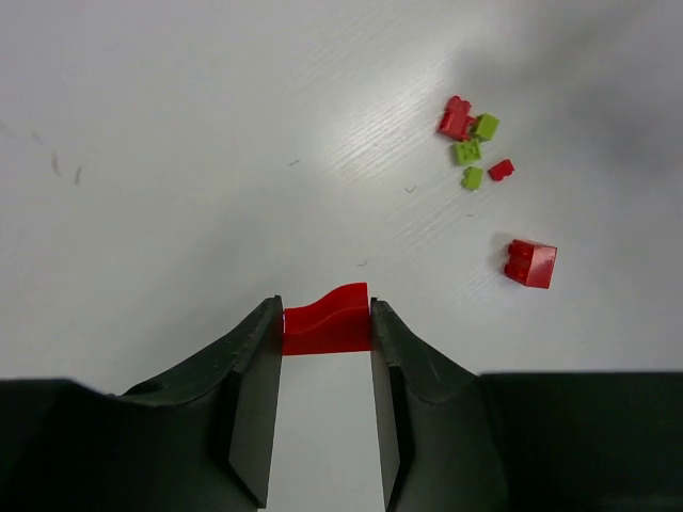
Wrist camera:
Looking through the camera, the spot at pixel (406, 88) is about 306mm away.
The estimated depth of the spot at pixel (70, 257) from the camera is 309mm.
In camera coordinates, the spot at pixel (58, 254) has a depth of 308mm.
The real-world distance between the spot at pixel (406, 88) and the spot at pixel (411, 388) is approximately 279mm.
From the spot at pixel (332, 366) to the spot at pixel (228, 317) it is 91mm.
